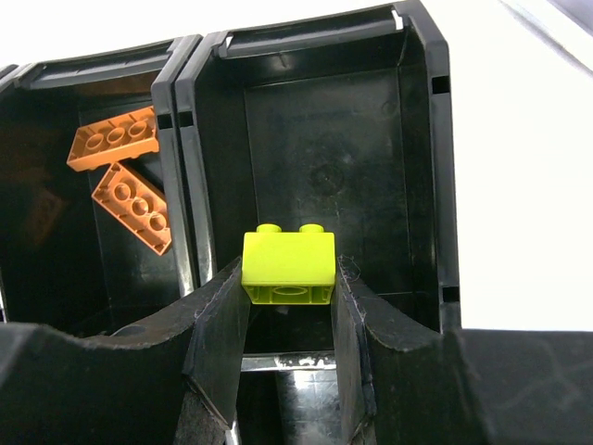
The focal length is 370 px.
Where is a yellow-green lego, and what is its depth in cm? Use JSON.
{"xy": [286, 260], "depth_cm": 13.3}
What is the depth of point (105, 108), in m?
0.245
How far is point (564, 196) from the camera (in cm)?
22.2
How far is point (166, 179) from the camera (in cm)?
16.8
